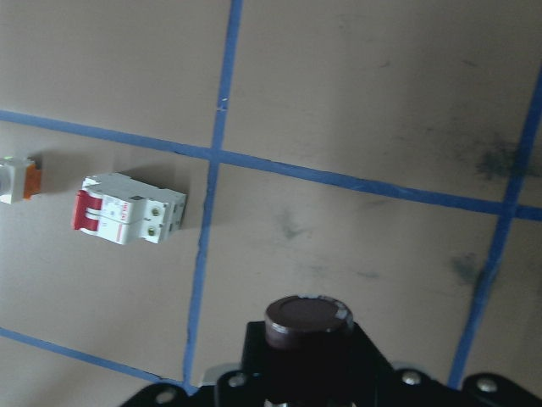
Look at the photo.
Out of pixel (423, 361) and pixel (401, 370), the one further from the camera is pixel (423, 361).
Of pixel (35, 147) and pixel (306, 365), the more distant from the viewpoint is pixel (35, 147).
The depth of pixel (181, 174) is 356 mm.
Of pixel (85, 131) and pixel (486, 59), the one nearer the lens is pixel (486, 59).
The segment joining pixel (85, 131) and pixel (306, 365) has a length of 327 mm.
